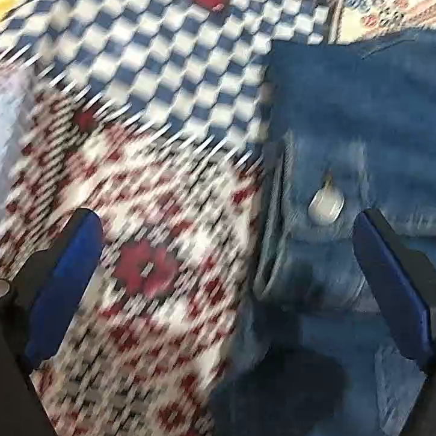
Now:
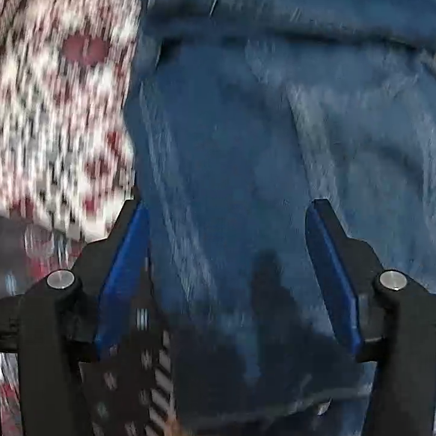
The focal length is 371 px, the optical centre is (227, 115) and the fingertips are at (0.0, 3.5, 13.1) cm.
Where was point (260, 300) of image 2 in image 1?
out of view
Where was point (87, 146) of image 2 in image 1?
[160, 393]
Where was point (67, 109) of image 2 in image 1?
[131, 354]
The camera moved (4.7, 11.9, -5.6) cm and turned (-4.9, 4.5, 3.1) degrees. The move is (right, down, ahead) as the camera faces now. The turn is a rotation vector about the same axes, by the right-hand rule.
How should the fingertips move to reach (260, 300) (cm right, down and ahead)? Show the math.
Match in image 1: out of view, so can't triangulate
Depth by eye ~ 14.1 cm
Right of the camera ~ 1.4 cm
Down from the camera ~ 7.8 cm
From the fingertips = (right, down, depth) - fingertips = (1.4, 7.8, 14.1) - (0.0, 3.5, 13.1) = (1.4, 4.3, 1.0) cm
Between the fingers? no
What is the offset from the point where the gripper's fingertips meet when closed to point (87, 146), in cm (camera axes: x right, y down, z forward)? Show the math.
Match in image 1: (160, 393)
Lens distortion: too large to triangulate
Depth by eye ~ 22.0 cm
Right of the camera ~ -8.8 cm
Down from the camera ~ 1.9 cm
From the fingertips = (right, down, depth) - fingertips = (-8.8, 1.9, 22.0) - (0.0, 3.5, 13.1) = (-8.8, -1.6, 8.9) cm
Between the fingers? no
